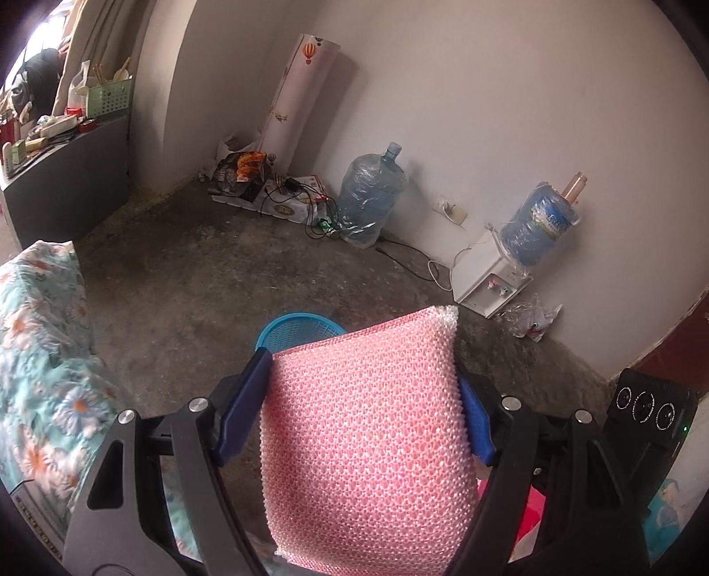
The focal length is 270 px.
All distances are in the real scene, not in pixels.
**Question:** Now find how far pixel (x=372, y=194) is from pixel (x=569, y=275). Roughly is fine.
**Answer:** Roughly 1.28 m.

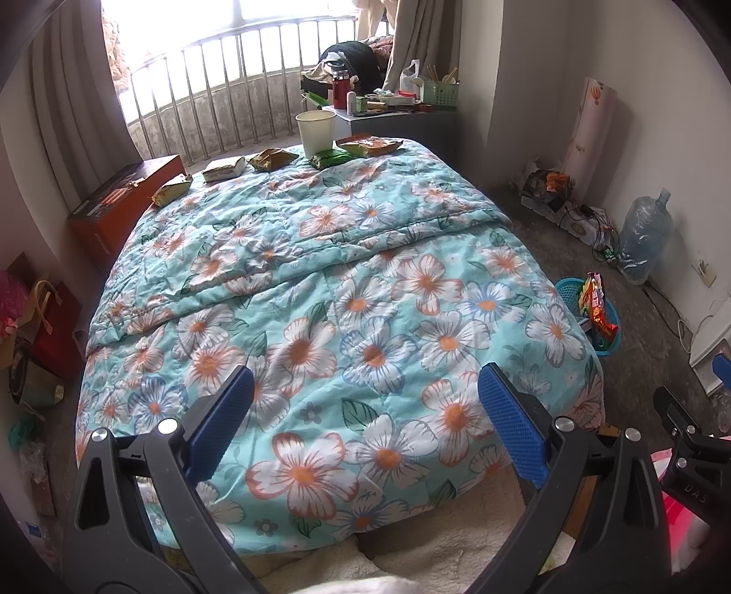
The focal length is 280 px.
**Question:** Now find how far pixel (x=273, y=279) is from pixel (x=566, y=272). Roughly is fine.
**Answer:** Roughly 1.15 m.

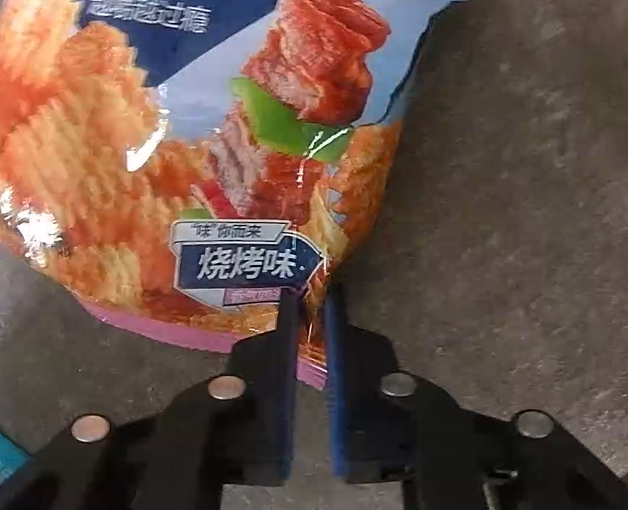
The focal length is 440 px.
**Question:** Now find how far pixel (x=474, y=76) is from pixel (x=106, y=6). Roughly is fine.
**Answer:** Roughly 0.09 m.

